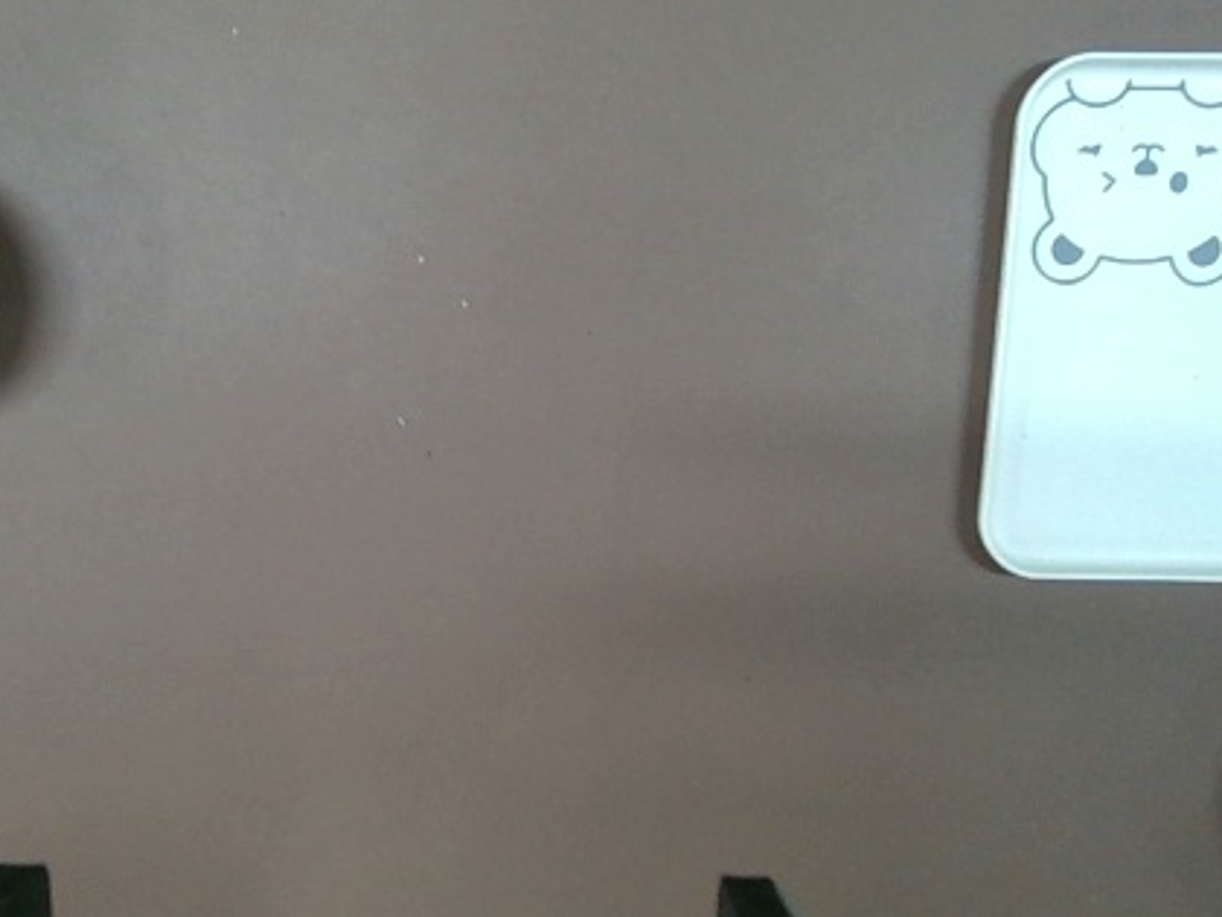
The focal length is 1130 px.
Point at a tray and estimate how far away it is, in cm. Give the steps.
Location: (1182, 423)
Endpoints: (1179, 577), (1185, 56)
Apparent size = √((1185 − 1179)² + (577 − 56)²) = 521 px
Actual size ≈ 26.8 cm
Depth = focal length × actual size ÷ apparent size = 1130 × 26.8 ÷ 521 = 58.1 cm
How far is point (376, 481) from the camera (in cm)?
61.5
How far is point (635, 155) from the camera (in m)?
0.579
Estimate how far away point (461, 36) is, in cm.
57.2
